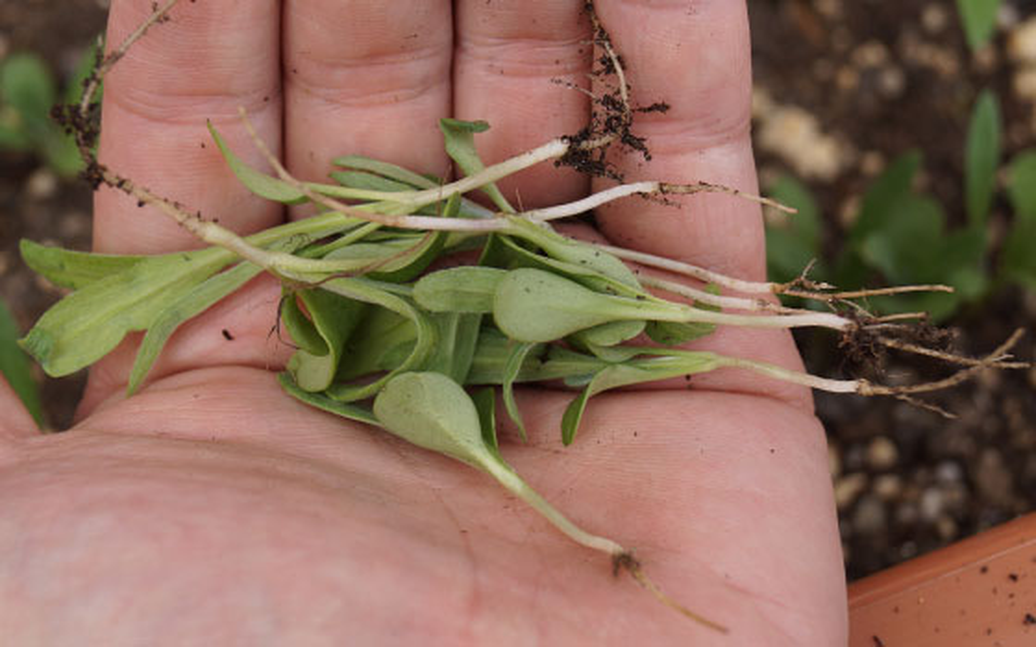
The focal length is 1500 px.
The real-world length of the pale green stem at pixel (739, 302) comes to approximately 25 millimeters.
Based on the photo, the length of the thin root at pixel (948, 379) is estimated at 21 millimeters.
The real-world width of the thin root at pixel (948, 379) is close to 1 millimeter.
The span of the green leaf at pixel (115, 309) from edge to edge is 7 millimeters.
